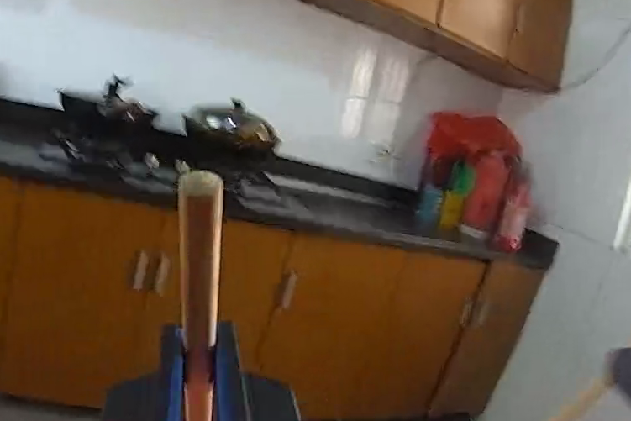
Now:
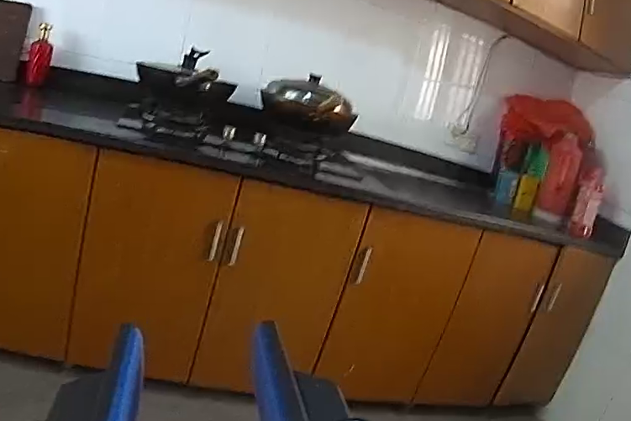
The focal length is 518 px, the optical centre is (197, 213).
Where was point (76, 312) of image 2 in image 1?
[6, 343]
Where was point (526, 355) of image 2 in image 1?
[457, 368]
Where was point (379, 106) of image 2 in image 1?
[304, 128]
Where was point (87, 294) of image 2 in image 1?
[17, 326]
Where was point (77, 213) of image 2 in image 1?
[4, 246]
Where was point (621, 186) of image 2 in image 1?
[548, 199]
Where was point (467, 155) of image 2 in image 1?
[393, 174]
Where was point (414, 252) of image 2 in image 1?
[340, 274]
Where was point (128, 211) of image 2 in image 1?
[54, 243]
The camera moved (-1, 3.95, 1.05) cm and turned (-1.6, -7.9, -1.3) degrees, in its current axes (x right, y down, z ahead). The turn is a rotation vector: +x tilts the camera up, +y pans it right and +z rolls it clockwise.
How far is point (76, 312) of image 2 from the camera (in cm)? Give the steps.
In image 1: (6, 343)
Lens distortion: too large to triangulate
Estimated depth ≈ 144.2 cm
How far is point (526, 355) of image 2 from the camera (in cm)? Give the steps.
In image 1: (457, 368)
Lens distortion: too large to triangulate
Estimated depth ≈ 160.1 cm
